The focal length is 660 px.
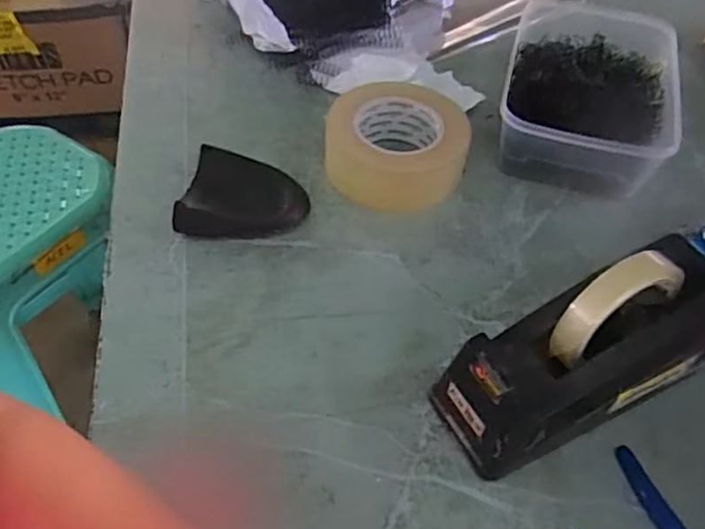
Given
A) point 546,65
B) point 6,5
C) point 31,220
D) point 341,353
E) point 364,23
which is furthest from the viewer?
point 6,5

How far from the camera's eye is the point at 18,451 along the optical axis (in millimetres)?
277

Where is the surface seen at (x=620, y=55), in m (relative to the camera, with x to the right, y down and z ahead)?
(0.278, -0.215, 0.700)

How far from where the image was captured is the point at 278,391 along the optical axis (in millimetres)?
481

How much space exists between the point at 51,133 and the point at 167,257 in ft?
2.027

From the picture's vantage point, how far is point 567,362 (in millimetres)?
427

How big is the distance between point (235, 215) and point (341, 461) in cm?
23.2

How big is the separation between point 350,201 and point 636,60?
1.143ft

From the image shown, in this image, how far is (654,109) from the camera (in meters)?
0.674

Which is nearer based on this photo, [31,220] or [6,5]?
[31,220]

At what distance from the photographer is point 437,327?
1.750 ft

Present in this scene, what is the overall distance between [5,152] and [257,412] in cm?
76.4

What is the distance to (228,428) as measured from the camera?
0.458 metres

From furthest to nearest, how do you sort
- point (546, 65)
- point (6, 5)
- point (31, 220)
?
point (6, 5) > point (31, 220) > point (546, 65)

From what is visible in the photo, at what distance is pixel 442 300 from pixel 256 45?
38.5 centimetres

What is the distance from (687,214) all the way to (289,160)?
38.2cm

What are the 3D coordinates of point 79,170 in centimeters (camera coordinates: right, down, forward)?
(-41.1, -14.1, 98.8)

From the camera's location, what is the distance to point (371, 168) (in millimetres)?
601

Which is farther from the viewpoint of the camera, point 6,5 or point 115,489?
point 6,5

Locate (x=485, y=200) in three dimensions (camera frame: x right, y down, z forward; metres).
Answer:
(0.125, -0.060, 0.629)

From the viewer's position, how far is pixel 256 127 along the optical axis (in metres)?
0.678

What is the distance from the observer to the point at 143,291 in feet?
1.752

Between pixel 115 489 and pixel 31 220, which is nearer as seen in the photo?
pixel 115 489
